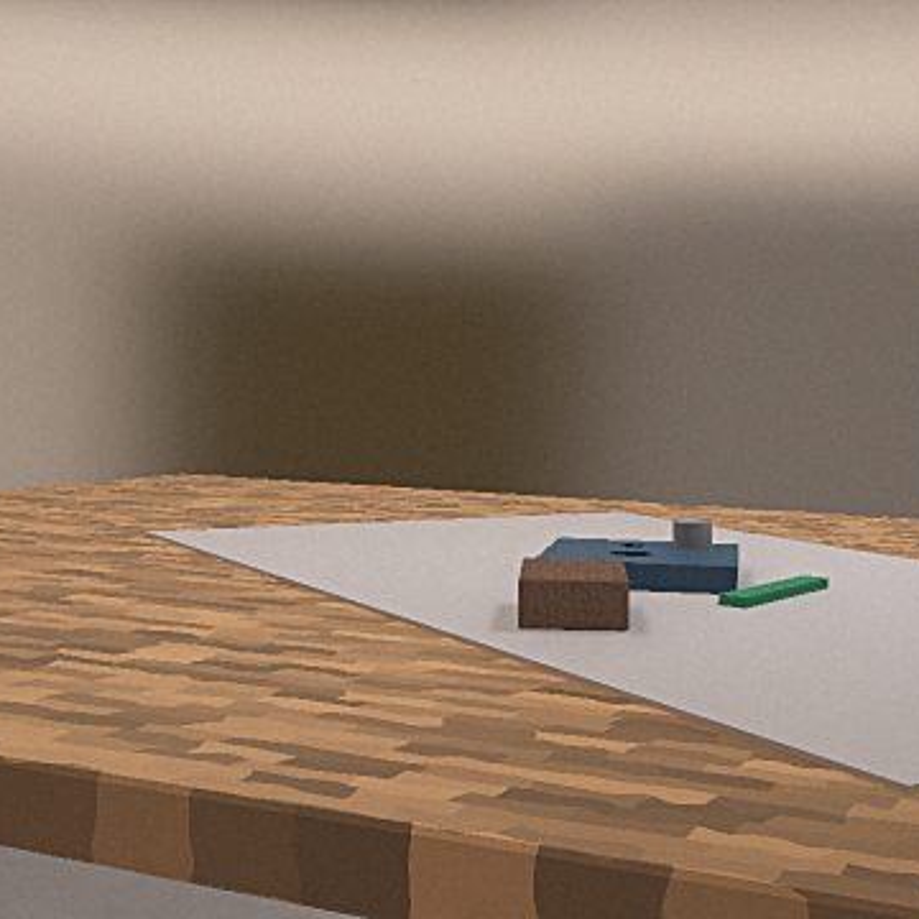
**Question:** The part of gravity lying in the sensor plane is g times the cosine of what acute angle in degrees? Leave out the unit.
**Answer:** 4

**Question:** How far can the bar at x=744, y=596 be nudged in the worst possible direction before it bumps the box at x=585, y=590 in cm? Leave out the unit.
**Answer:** 4.9

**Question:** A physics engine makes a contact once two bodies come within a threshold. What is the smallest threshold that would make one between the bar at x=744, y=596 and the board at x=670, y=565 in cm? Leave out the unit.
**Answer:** 0.9

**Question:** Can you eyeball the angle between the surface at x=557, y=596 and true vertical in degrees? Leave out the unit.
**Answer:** 0

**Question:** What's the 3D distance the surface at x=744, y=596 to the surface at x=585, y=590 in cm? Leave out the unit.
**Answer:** 11.2

